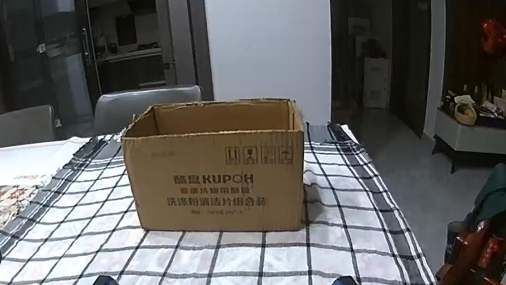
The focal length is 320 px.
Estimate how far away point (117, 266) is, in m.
0.41
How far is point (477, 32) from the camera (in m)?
1.69
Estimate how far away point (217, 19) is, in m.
1.39
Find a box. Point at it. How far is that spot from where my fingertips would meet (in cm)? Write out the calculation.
Where the fingertips would meet: pixel (227, 279), depth ≈ 12.9 cm
Box: pixel (206, 166), depth ≈ 40.4 cm
Forward = object depth - fingertip depth = 40.4 - 12.9 = 27.5 cm
Right of the fingertips ≈ -2.3 cm
Down from the fingertips ≈ -6.6 cm
Total distance = sqrt(forward^2 + right^2 + down^2) = sqrt(27.5^2 + (-2.3)^2 + (-6.6)^2) = 28.4 cm
